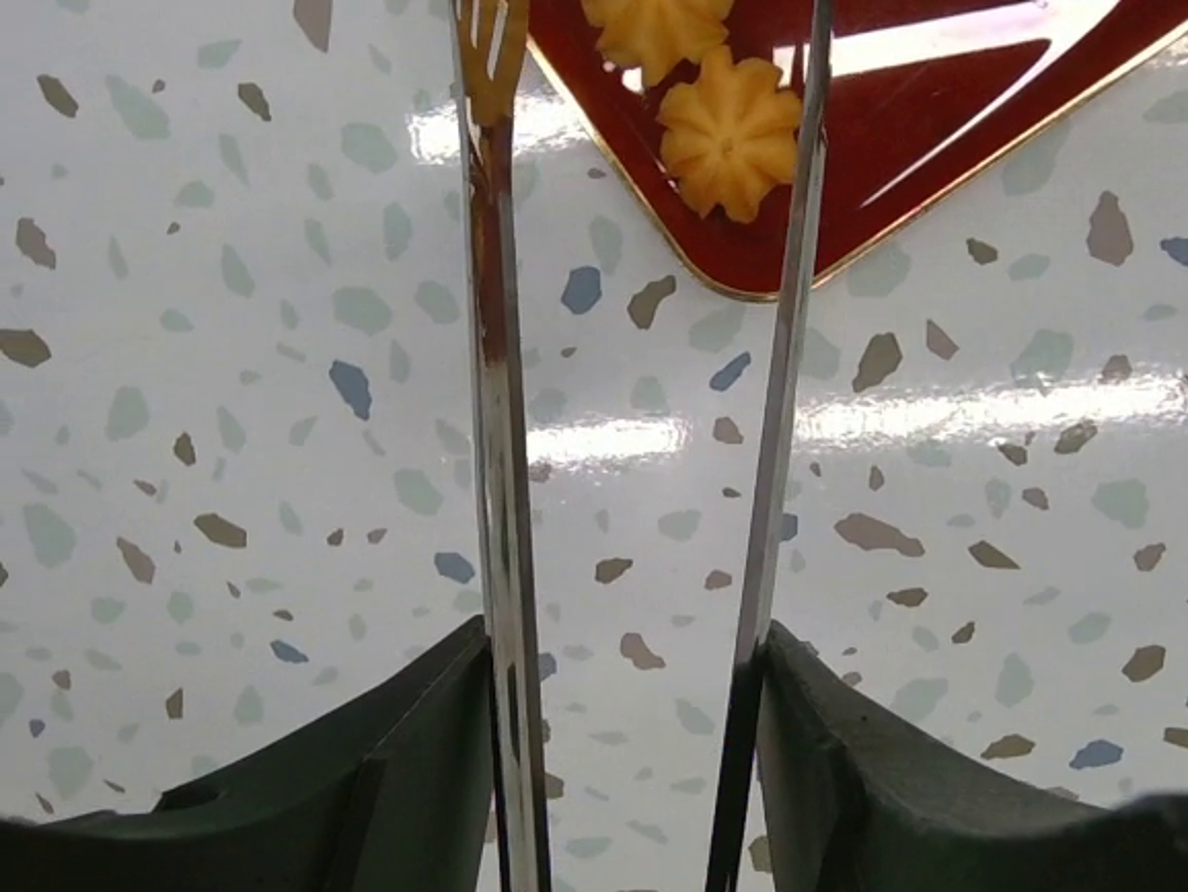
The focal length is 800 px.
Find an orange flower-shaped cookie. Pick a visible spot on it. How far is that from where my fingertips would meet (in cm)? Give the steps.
Where the fingertips would meet: pixel (626, 632), depth ~ 14.8 cm
Orange flower-shaped cookie: pixel (732, 122), depth ~ 21.7 cm
Forward = object depth - fingertip depth = 21.7 - 14.8 = 6.9 cm
Right of the fingertips ~ 2.5 cm
Down from the fingertips ~ -12.7 cm
Total distance = sqrt(forward**2 + right**2 + down**2) = sqrt(6.9**2 + 2.5**2 + (-12.7)**2) = 14.7 cm
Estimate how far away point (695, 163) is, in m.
0.223
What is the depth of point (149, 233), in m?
0.262
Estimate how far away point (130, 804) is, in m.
0.368
